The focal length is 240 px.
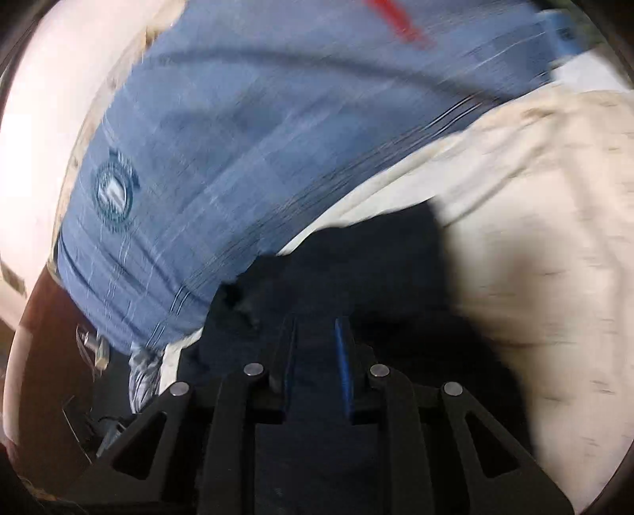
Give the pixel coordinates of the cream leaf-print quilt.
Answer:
[535, 238]

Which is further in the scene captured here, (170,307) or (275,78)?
(170,307)

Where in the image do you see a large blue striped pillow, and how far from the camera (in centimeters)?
(218, 178), 32.4 centimeters

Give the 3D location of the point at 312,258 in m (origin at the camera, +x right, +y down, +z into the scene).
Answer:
(-0.002, -0.004, 0.285)

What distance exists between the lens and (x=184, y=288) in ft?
1.39

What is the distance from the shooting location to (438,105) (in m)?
0.24

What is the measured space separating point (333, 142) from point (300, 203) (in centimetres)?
9.6

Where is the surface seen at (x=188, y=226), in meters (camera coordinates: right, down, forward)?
(-0.208, -0.058, 0.360)

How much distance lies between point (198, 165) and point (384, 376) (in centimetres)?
36.0

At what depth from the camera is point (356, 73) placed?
0.766 feet

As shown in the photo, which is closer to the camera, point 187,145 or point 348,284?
point 348,284

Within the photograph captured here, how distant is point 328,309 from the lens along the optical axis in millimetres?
235

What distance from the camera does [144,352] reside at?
0.51 metres

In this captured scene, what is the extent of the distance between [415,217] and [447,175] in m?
0.07

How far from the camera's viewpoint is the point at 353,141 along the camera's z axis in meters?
0.28

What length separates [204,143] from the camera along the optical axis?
29.6cm

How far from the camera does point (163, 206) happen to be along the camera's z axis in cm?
34.5

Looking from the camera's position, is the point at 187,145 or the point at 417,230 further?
the point at 187,145

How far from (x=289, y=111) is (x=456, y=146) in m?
0.21
